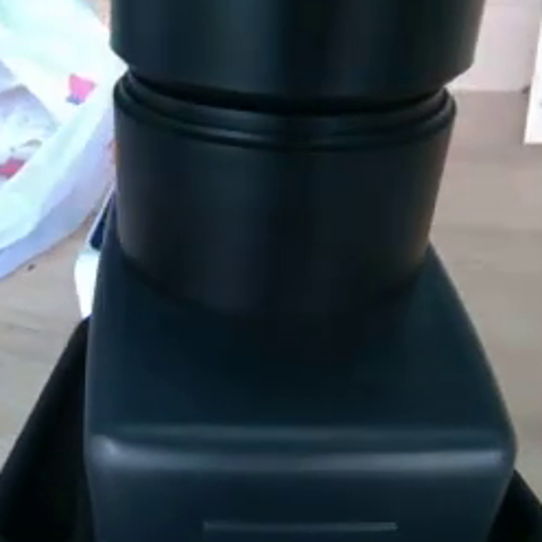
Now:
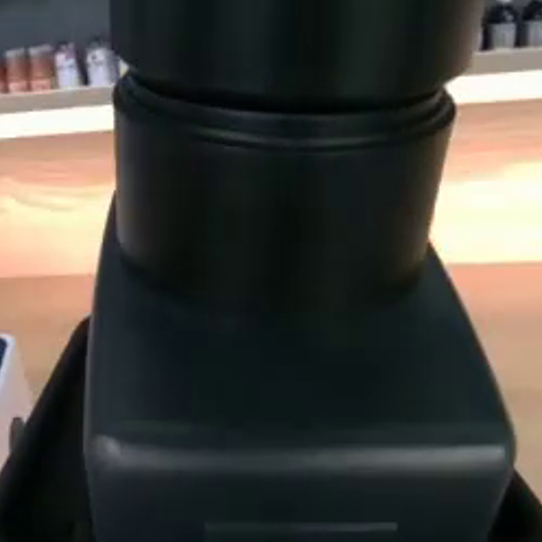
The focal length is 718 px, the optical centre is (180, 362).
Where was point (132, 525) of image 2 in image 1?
on the gripper
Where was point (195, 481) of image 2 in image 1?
on the gripper
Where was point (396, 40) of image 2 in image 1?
on the gripper
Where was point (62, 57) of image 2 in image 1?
out of view
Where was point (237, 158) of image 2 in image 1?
on the gripper
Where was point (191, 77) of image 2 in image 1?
on the gripper
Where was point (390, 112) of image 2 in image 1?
on the gripper
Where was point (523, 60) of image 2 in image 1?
out of view
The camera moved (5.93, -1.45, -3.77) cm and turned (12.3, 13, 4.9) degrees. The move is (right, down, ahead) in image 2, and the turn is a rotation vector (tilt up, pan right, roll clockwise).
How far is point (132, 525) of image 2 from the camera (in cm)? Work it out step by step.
Match in image 1: it moves with the camera, so can't triangulate
Depth ≈ 6.4 cm
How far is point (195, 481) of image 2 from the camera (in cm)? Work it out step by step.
Match in image 1: it moves with the camera, so can't triangulate
Depth ≈ 6.1 cm
